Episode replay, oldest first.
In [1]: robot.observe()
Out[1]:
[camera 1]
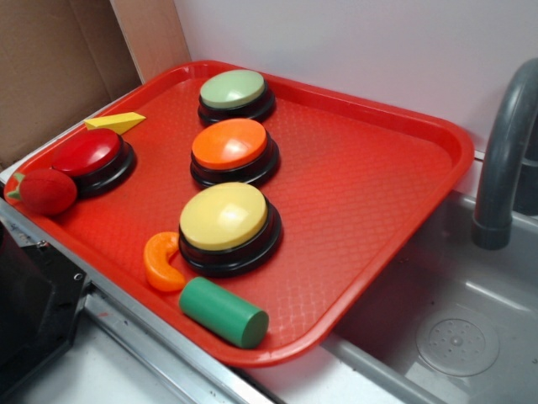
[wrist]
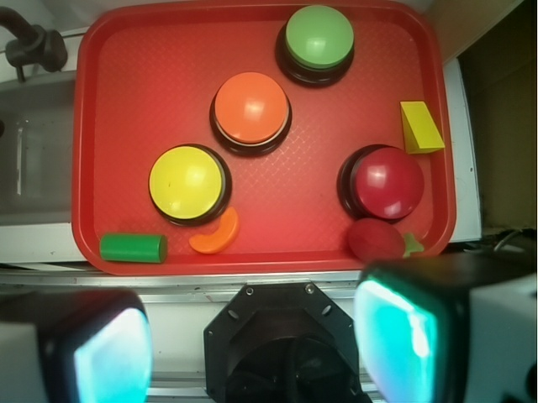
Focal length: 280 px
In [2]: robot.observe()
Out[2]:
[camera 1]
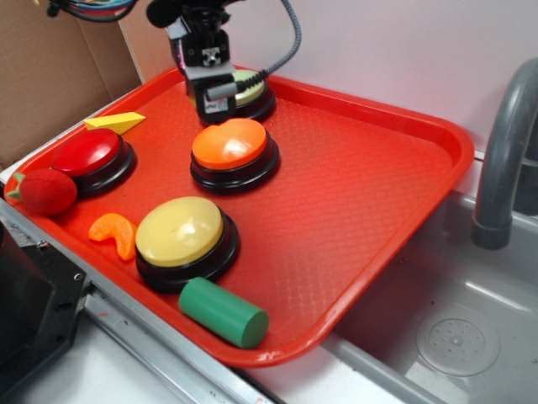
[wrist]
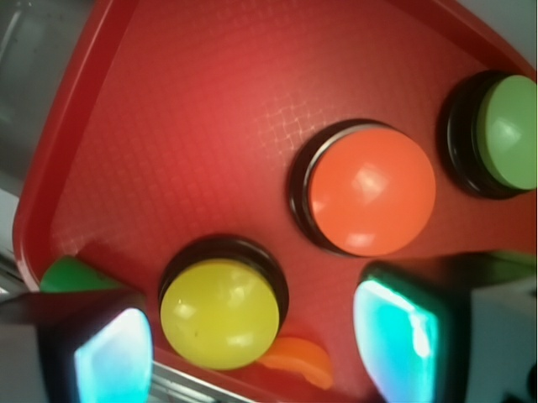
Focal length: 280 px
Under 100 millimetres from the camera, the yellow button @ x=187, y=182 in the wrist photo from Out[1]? No
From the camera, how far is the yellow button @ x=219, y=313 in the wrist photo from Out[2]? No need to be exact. It's 150 millimetres away.
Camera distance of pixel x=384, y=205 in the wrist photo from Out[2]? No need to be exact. Approximately 145 millimetres.
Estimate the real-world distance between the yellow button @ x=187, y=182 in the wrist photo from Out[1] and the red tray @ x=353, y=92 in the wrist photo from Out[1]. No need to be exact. ~206 millimetres
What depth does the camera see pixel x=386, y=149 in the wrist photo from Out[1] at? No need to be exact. Close to 270 millimetres.
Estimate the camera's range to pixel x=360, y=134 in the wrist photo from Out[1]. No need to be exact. About 298 millimetres.
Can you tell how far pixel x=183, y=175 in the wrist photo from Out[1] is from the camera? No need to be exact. Pixel x=183, y=175 in the wrist photo from Out[1] sits about 251 millimetres away.
